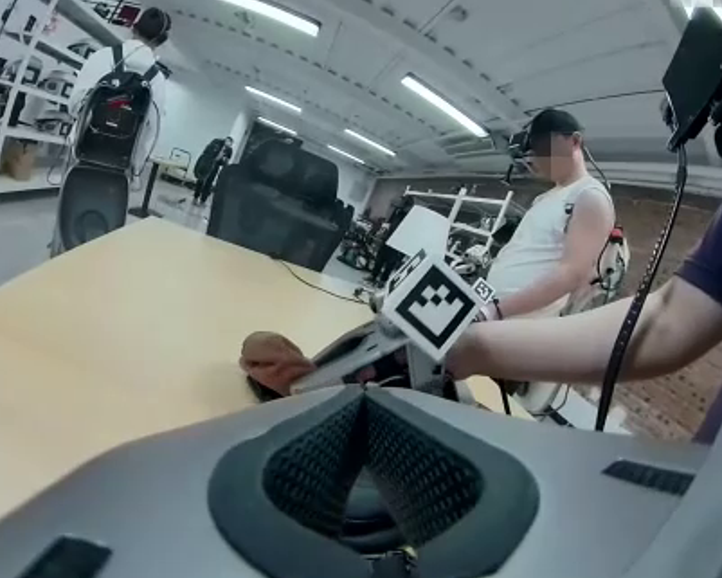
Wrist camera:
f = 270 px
deeper object, the spot at 310,15 vs the spot at 346,45 ... The spot at 346,45.
sensor-to-spot at 296,240 distance ... 1.0 metres.
spatial distance the spot at 296,240 to the spot at 346,45 ... 3.4 metres.
real distance the spot at 514,213 to the spot at 315,413 ... 3.9 metres.
camera range gap the spot at 433,135 over the spot at 514,213 ... 1.1 metres.
sensor-to-spot at 278,54 distance ... 3.3 metres.
the spot at 315,413 distance from viewpoint ... 0.1 metres.
real distance the spot at 433,135 to the spot at 278,54 ... 3.0 metres.
